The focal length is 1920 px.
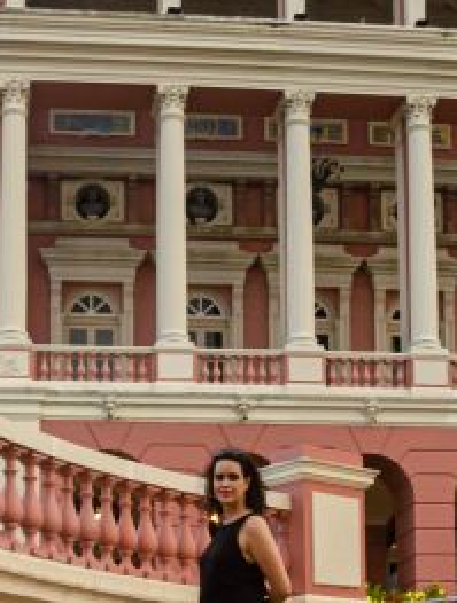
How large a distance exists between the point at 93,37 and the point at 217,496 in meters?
20.0

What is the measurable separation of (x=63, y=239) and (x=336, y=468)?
714 inches

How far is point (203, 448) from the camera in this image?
84.2ft

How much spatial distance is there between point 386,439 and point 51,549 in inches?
635

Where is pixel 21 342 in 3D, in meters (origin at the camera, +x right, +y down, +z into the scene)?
(-2.78, 0.56, 25.78)

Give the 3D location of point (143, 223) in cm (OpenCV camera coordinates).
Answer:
(-137, -125, 3089)

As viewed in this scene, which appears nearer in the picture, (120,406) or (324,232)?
(120,406)

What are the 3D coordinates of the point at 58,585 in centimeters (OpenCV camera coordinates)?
(-90, 150, 1009)

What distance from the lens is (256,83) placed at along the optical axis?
27613 millimetres

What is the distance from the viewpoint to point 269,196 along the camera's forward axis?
31.4 m

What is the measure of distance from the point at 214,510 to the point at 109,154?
2350cm

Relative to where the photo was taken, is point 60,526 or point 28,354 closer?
point 60,526

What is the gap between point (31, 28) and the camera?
2692cm

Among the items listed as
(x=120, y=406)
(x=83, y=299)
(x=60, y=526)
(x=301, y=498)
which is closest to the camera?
(x=60, y=526)

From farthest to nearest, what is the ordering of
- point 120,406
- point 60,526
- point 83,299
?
point 83,299
point 120,406
point 60,526

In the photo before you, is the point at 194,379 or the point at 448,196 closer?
the point at 194,379

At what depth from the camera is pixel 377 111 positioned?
28.7 meters

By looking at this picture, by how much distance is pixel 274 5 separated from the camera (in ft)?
108

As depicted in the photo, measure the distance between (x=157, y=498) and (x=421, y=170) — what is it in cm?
1673

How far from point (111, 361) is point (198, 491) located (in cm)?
1430

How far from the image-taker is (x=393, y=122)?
28.7 meters

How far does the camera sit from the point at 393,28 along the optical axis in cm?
2792

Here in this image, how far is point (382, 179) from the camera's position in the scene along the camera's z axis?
31796 millimetres
